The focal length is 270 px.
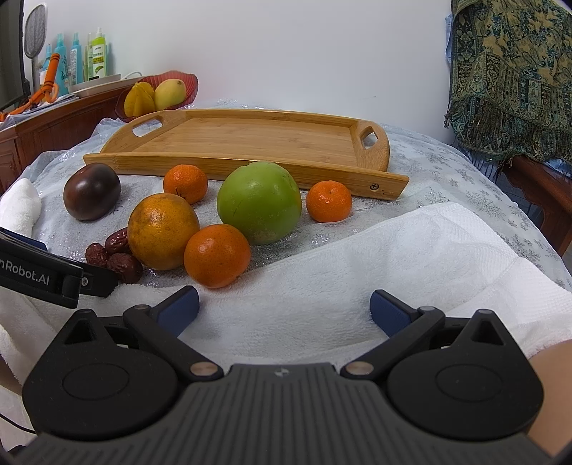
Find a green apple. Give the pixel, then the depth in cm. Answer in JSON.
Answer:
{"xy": [259, 201], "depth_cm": 16.4}

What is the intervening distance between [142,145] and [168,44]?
591 mm

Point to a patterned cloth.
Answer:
[511,79]

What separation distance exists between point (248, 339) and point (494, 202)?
1.163 ft

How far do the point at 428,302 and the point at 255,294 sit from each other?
11.0 centimetres

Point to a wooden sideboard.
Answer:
(47,121)

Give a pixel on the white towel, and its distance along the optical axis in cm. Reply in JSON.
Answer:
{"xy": [339, 272], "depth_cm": 16.9}

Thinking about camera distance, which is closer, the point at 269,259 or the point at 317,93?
the point at 269,259

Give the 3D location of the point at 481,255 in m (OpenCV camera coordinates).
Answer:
(0.166, 0.023, 0.178)

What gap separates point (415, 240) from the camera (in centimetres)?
19.2

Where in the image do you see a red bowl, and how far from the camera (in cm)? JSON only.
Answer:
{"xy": [191, 84], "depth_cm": 55.9}

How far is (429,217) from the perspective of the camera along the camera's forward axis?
0.21 m

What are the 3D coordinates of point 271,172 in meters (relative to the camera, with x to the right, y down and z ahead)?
(-0.008, -0.036, 0.171)

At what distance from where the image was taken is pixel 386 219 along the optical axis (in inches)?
8.49

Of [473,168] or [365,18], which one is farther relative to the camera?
[365,18]

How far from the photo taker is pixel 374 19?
538mm

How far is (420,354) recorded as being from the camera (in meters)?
0.06

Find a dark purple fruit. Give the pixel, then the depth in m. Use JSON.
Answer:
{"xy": [91, 196], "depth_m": 0.197}

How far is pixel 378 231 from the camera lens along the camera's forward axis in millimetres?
202

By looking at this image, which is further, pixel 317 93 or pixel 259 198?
pixel 317 93

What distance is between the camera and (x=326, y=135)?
38.0cm

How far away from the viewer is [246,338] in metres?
0.13

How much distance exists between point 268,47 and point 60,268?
2.514 ft
